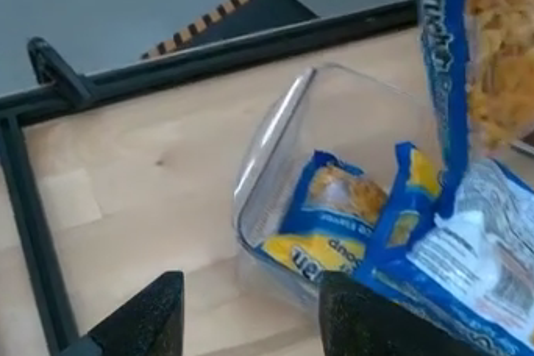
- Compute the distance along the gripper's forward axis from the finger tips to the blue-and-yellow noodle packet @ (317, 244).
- Projected onto the approach axis, the distance from the fingertips to the blue-and-yellow noodle packet @ (317, 244) comes to 8.4in.
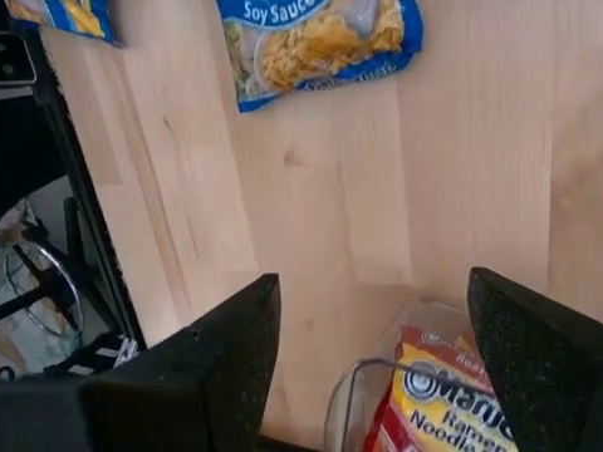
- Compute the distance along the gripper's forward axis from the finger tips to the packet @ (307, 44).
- Projected onto the approach axis, the distance from the fingertips to the packet @ (307, 44) comes to 7.0in.
